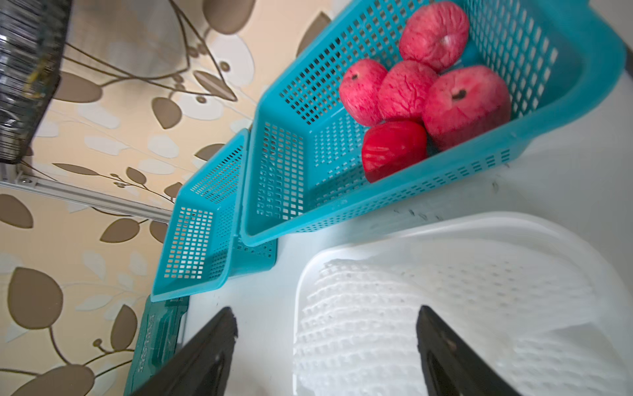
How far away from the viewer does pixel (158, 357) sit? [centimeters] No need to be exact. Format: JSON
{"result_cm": 52}
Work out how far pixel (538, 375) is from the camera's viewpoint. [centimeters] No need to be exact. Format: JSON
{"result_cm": 14}
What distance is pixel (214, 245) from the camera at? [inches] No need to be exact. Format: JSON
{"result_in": 23}
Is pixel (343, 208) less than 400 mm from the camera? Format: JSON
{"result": true}
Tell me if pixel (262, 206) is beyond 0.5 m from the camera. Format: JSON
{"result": false}
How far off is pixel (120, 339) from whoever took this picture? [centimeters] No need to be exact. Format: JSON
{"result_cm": 64}
